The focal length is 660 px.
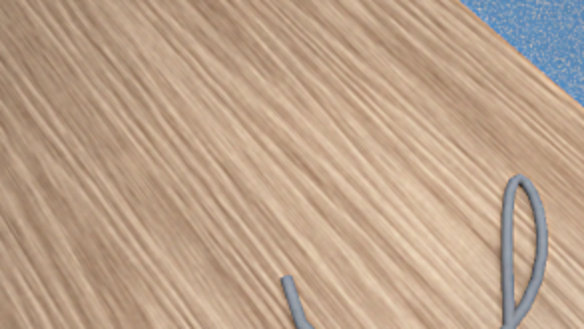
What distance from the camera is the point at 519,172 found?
34.7cm

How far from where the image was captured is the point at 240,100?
0.389 m

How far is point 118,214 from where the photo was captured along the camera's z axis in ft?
1.151

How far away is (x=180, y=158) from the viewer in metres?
0.369

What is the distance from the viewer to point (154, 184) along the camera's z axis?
0.360 metres

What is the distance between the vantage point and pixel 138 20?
0.431 m

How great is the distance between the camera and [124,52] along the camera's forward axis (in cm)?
41.6
